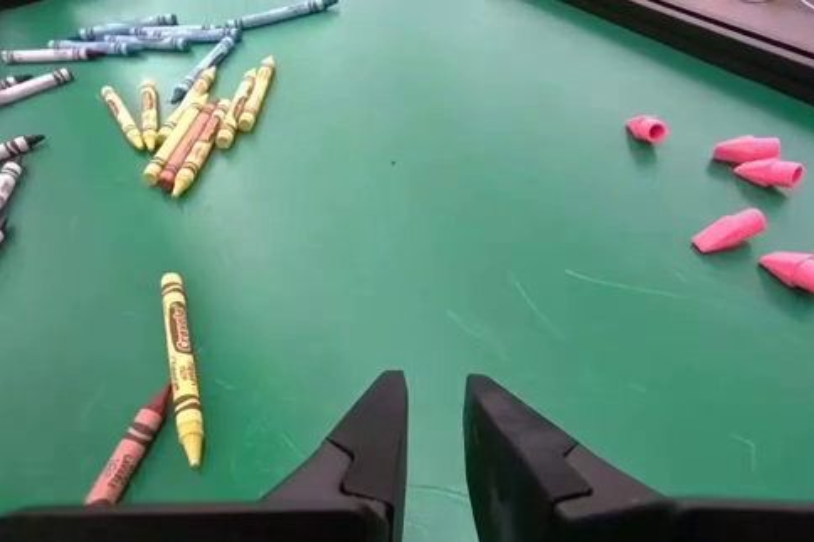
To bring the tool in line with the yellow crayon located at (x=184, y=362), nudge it left.
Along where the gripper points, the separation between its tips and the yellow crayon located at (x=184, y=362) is 9.4cm.
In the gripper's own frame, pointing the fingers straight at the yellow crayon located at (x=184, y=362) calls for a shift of 8.8cm to the left and 3.7cm down.
